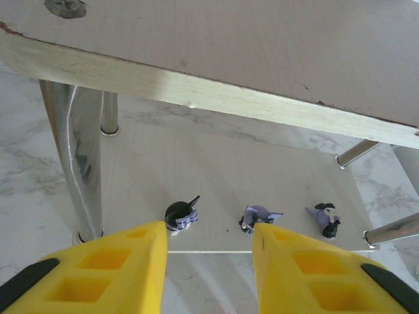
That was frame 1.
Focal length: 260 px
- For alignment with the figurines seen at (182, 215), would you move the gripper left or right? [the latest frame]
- Left
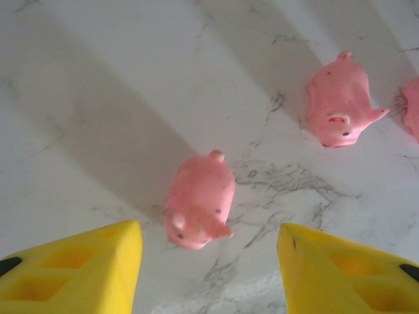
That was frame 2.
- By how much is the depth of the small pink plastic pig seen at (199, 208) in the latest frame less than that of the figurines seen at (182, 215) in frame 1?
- 19.6 cm
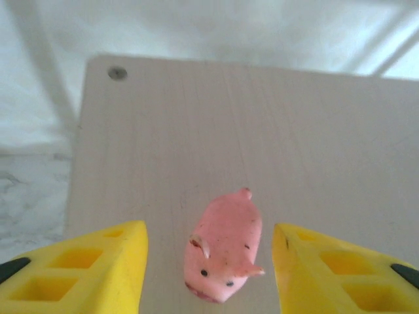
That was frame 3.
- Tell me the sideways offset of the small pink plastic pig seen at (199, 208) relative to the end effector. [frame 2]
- 0.5 cm to the left
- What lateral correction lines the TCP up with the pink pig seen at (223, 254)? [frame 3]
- 0.5 cm to the right
